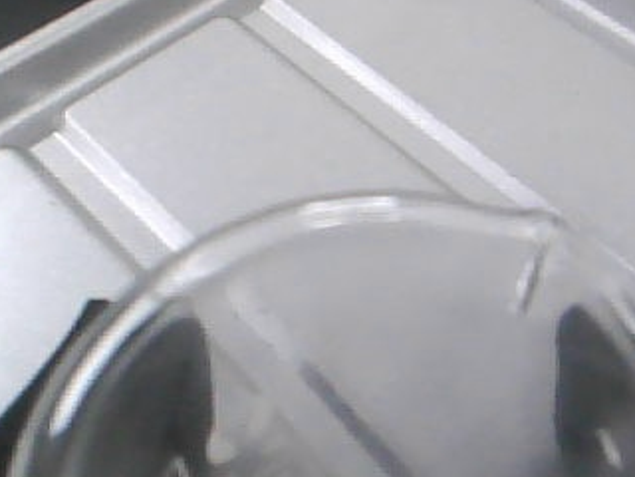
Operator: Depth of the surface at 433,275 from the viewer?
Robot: 127 mm
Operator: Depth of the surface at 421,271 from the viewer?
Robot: 128 mm
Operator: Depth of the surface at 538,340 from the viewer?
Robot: 123 mm
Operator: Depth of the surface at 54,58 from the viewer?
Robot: 178 mm
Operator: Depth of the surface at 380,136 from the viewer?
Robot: 168 mm
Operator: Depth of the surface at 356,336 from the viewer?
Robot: 142 mm
